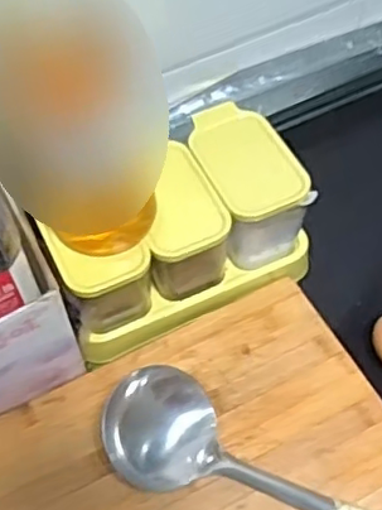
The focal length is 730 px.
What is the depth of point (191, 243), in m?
0.565
